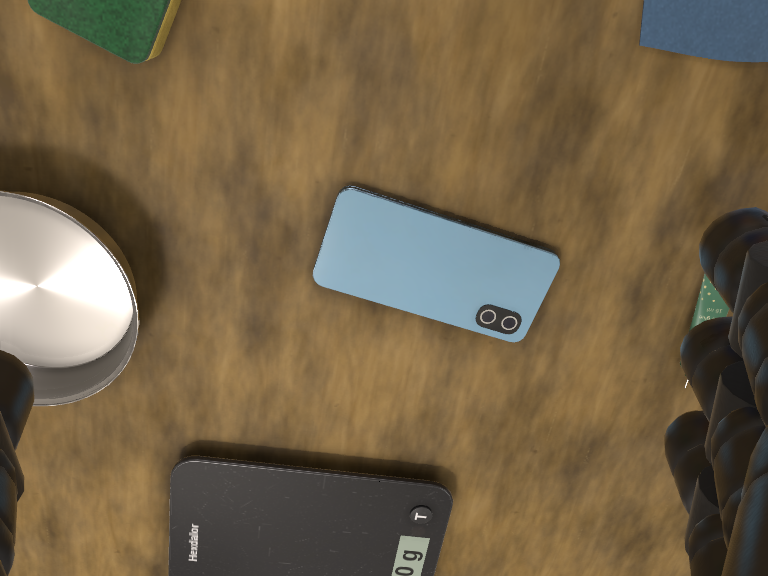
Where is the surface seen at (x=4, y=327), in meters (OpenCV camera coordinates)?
(-0.258, 0.027, 0.446)

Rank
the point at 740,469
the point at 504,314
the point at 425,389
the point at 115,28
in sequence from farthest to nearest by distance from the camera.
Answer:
the point at 425,389 > the point at 504,314 > the point at 115,28 > the point at 740,469

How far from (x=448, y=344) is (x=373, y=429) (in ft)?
0.305

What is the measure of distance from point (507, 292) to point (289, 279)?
14.9cm

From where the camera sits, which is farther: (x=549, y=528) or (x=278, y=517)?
(x=549, y=528)

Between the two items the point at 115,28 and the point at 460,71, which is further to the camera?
the point at 460,71

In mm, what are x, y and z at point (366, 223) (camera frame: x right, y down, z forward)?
(-11, -42, 422)

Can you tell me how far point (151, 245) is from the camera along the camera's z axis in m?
0.435

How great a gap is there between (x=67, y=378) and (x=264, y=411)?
13.8cm

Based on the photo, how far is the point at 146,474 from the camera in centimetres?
51.9

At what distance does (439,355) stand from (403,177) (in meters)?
0.136

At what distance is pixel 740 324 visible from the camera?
0.097 metres

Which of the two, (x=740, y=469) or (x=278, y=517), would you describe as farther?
(x=278, y=517)

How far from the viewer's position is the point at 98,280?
1.417 feet

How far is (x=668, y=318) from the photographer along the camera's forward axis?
467 mm

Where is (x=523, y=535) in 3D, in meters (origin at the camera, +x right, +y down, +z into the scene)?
(0.118, 0.210, 0.557)

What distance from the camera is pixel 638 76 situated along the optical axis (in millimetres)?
394

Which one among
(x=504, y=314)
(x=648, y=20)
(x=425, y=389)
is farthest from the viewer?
(x=425, y=389)

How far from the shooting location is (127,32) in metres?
0.348

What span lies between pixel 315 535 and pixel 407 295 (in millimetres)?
222

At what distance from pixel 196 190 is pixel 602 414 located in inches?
13.35

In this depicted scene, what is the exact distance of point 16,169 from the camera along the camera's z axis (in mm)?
411

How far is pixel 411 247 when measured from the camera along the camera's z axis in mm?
430
